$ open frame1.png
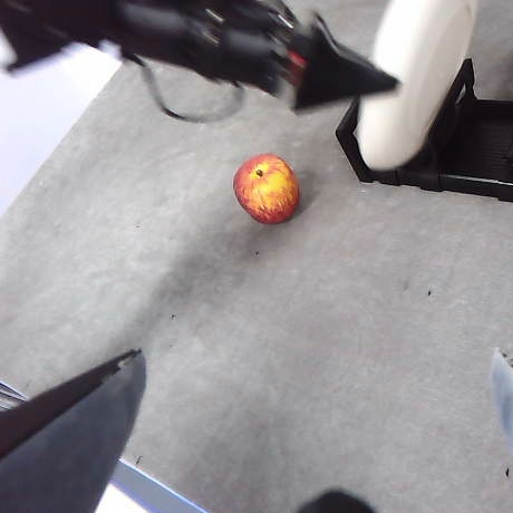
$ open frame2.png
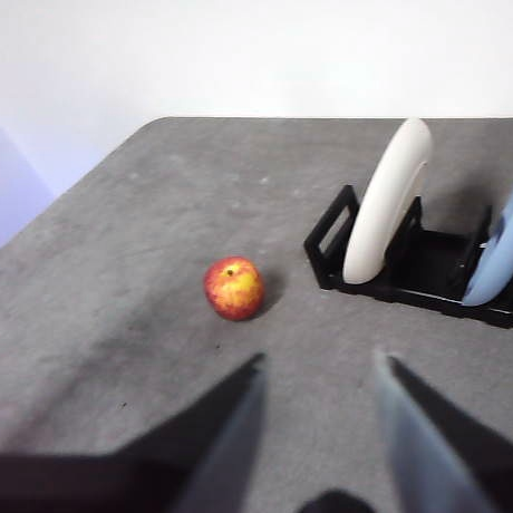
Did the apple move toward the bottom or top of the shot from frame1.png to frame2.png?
bottom
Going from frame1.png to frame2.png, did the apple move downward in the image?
yes
